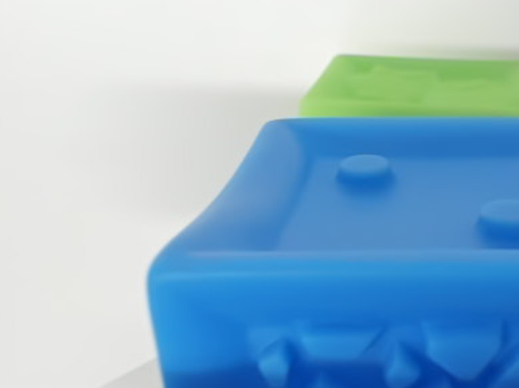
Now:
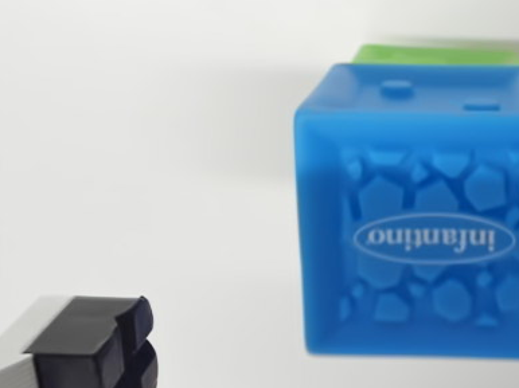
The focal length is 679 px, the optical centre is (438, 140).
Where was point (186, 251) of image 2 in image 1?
[130, 304]
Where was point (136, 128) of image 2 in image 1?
[64, 158]
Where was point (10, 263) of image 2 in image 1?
out of view
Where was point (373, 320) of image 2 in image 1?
out of view
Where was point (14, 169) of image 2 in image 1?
out of view
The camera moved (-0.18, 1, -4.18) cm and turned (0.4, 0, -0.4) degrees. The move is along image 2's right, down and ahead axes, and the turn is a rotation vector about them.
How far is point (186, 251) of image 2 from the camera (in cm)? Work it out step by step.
Same point in image 1: (130, 304)
Lens distortion: small
Corrected for the turn = (130, 304) rotated by (-0.4, 0, 0.4) degrees = (128, 307)
Disparity in x = 128 - 186 = -58 px
Pixels from centre = 128 - 438 = -310 px
Depth = (focal length * move right - pixels from centre * move ahead) / disparity = (679 * (-0.18) - (-310) * (-4.18)) / (-58) = (-122.22 - 1295.8) / (-58) = -1418.02 / (-58) = 24.4 cm
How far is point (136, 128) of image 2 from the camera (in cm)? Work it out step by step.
Same point in image 1: (64, 158)
Lens distortion: small
Corrected for the turn = (64, 158) rotated by (-0.4, 0, 0.4) degrees = (64, 160)
Disparity in x = 64 - 136 = -72 px
Pixels from centre = 64 - 438 = -374 px
Depth = (focal length * move right - pixels from centre * move ahead) / disparity = (679 * (-0.18) - (-374) * (-4.18)) / (-72) = (-122.22 - 1563.32) / (-72) = -1685.54 / (-72) = 23.4 cm
